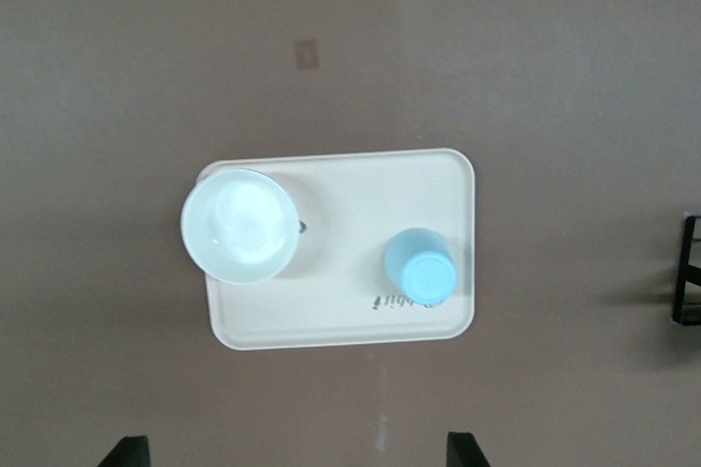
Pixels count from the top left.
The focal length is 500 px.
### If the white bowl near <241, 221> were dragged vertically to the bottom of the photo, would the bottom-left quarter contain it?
Yes

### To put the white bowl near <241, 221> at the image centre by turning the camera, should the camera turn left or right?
Left

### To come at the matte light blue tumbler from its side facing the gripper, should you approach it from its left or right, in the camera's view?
Left

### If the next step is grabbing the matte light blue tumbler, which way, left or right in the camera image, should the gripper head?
Right

